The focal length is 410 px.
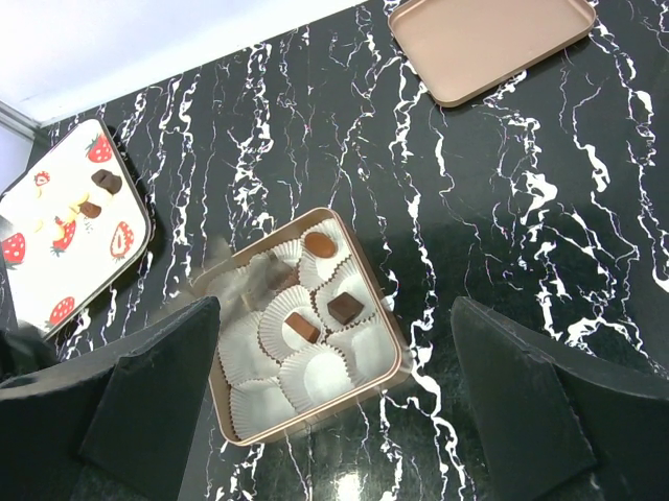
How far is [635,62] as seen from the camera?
0.41 m

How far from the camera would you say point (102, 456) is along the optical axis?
0.08 meters

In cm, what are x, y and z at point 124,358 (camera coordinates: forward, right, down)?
(8.8, -4.6, 2.2)

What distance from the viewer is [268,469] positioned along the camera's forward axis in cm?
40.6

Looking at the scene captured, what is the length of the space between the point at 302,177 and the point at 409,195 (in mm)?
142

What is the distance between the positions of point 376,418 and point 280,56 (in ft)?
1.70

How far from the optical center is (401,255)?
1.412 ft

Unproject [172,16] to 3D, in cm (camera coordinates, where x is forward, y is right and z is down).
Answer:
(61.8, -25.3, -36.5)

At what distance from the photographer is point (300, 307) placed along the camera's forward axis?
428mm

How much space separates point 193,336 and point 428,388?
0.30m

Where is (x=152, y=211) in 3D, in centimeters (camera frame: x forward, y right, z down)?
(59.6, -27.3, -6.4)

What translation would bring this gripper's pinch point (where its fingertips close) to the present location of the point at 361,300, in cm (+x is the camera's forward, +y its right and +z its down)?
(26.7, 2.5, 2.6)

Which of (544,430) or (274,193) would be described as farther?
(274,193)

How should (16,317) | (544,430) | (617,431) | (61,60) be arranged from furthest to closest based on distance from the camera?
1. (61,60)
2. (16,317)
3. (544,430)
4. (617,431)

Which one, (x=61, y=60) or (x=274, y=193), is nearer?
(x=274, y=193)

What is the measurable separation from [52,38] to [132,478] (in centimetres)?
80.5

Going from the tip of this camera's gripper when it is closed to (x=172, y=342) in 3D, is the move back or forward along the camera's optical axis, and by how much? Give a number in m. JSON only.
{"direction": "back", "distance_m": 0.041}

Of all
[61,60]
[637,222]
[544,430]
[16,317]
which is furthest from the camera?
[61,60]

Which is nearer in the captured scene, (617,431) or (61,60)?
(617,431)

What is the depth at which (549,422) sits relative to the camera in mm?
81

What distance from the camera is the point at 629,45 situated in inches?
16.42

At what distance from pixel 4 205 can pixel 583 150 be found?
89.8 centimetres

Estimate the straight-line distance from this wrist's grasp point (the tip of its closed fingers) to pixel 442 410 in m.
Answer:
0.27

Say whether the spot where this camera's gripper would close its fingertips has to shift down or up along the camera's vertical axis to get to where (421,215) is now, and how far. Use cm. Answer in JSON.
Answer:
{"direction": "up", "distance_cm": 6.2}

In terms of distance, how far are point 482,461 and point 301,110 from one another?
46.1 centimetres

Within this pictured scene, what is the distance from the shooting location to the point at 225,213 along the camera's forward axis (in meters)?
0.54

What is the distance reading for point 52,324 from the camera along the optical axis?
585 millimetres
